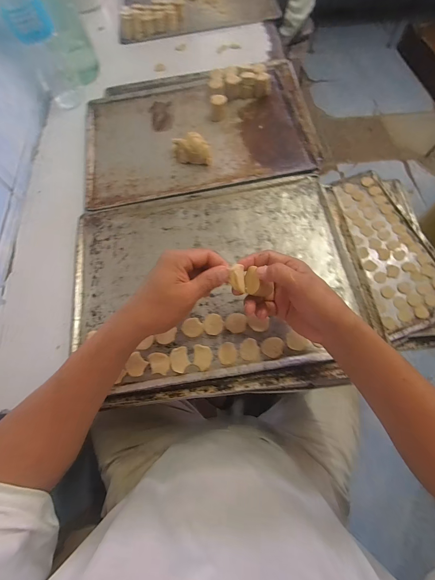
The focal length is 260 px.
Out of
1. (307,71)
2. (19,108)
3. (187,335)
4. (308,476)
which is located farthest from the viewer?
(307,71)

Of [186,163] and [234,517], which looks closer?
[234,517]

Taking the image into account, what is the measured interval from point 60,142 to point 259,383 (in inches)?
28.05

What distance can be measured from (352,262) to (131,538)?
446mm

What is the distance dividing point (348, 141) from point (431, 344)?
162.4 centimetres

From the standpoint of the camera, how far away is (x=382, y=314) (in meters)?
0.64

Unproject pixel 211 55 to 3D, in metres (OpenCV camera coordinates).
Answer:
(-0.016, -0.625, 0.701)

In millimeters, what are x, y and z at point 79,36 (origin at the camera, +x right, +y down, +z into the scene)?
(-329, -602, 627)

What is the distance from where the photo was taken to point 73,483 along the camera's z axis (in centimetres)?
58.0

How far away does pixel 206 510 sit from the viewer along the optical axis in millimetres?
293

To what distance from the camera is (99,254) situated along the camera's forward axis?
468mm

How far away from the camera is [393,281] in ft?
2.17

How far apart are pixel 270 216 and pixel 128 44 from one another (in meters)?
0.71

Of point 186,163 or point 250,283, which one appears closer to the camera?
point 250,283

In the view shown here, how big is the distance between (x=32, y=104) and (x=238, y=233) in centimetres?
58.6

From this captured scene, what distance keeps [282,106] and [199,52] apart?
1.083ft

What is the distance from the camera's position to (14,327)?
0.48 meters

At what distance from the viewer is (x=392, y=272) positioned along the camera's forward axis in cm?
67.5

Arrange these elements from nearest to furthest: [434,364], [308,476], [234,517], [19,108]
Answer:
1. [234,517]
2. [308,476]
3. [19,108]
4. [434,364]

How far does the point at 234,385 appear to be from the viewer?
0.38m

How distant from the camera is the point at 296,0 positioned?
41.41 inches

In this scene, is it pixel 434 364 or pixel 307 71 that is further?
pixel 307 71

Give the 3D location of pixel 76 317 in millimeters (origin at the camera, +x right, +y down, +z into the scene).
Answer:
(-227, 45, 425)
